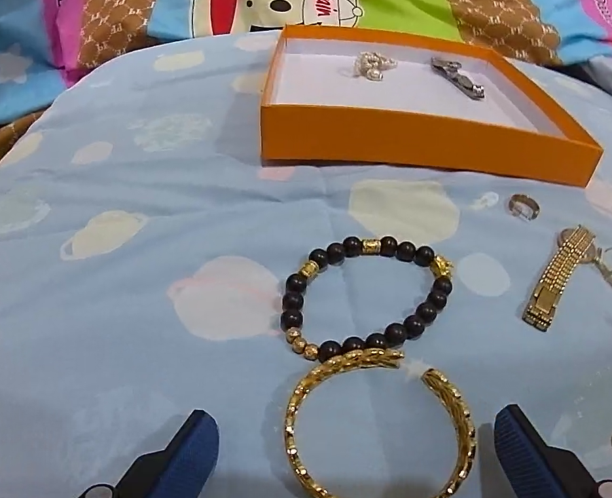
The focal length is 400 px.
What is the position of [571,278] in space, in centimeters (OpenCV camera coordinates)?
(12.5, 1.1, 16.1)

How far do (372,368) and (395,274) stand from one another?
4.5 centimetres

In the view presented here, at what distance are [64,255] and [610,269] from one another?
27.3 cm

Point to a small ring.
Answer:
(523, 206)

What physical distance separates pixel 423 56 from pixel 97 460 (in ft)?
1.311

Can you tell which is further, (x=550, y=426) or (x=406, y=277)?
(x=406, y=277)

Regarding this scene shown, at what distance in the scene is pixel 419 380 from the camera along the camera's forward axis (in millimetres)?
127

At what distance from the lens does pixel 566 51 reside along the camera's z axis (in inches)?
17.20

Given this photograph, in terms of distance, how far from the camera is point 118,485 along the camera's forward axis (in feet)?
0.237

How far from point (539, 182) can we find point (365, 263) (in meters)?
0.136

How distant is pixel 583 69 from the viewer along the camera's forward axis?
45.0cm

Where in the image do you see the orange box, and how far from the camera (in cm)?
(419,143), 20.5 cm

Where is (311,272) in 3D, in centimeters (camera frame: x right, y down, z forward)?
(0.2, 0.9, 15.7)

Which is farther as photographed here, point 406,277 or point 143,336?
point 406,277

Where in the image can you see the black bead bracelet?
(370, 294)

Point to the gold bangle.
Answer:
[379, 438]

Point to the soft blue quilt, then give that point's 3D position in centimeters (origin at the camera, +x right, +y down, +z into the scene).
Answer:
(91, 281), at (-9.4, 1.1, 15.8)

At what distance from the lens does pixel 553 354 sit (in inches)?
5.22

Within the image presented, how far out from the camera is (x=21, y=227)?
0.611ft

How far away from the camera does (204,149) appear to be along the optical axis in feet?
0.751

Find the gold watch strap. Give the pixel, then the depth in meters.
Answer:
[559,281], 0.156 meters

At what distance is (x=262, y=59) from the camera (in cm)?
34.2

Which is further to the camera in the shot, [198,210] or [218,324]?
[198,210]
